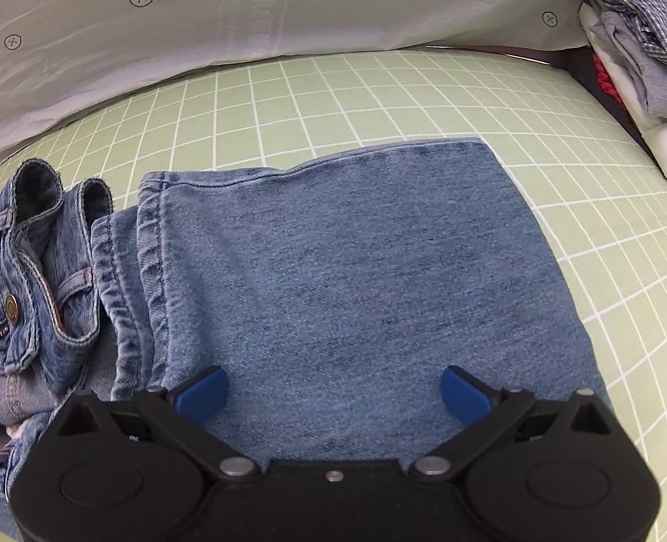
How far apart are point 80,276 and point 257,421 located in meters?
0.122

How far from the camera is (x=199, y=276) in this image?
16.0 cm

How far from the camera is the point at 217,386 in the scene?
4.49 inches

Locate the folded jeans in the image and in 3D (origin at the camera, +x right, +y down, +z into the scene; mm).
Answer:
(353,268), at (10, -1, 168)

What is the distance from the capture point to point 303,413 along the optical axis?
0.131m

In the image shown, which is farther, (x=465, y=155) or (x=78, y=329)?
(x=465, y=155)

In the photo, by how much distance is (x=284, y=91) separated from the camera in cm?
30.1

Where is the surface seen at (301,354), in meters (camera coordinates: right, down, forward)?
(-0.015, 0.038, 0.148)

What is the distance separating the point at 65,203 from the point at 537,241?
0.970 ft

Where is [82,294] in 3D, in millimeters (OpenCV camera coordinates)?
(-135, 10, 142)

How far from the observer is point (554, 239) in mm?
202

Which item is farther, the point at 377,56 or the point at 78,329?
the point at 377,56

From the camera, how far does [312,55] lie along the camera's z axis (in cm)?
35.7

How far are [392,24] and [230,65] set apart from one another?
21.1 cm

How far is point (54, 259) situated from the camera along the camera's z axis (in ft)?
0.483

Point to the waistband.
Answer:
[31,268]

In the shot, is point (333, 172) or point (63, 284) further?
point (333, 172)

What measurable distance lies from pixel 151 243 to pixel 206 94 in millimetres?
237

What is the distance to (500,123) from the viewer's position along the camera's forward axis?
282mm
